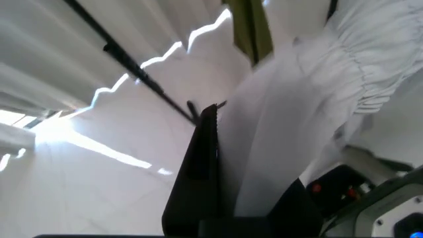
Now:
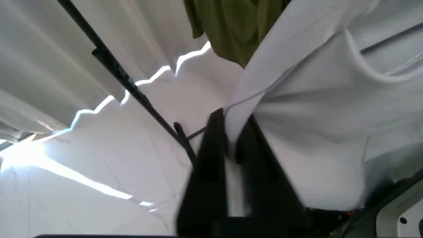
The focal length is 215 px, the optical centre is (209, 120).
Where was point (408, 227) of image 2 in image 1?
[383, 228]
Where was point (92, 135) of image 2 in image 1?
[111, 113]
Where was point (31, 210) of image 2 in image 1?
[65, 179]
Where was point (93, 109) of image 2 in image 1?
[110, 87]
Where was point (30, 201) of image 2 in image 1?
[63, 171]
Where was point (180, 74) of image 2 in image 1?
[193, 51]
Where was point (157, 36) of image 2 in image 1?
[168, 12]
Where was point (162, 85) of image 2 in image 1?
[174, 63]
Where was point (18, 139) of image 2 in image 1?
[46, 116]
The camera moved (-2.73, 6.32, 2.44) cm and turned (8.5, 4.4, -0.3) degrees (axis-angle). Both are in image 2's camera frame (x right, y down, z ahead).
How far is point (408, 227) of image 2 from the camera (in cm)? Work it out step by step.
In image 1: (383, 228)
Lens distortion: small
Corrected for the turn = (383, 228) rotated by (-8.5, -4.4, 0.3) degrees = (370, 264)
Shift in x = 370 - 408 = -38 px
Pixels from centre = 370 - 209 = 161 px
Depth = (focal length * move right - pixels from centre * move ahead) / shift = (215 * (-2.73) - 161 * 2.44) / (-38) = (-586.95 - 392.84) / (-38) = -979.79 / (-38) = 25.8 cm
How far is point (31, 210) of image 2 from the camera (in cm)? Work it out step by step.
In image 1: (65, 179)
Lens distortion: small
Corrected for the turn = (65, 179) rotated by (-8.5, -4.4, 0.3) degrees = (30, 219)
Shift in y = 219 - 210 = 9 px, too small to triangulate
Depth: about 120.3 cm
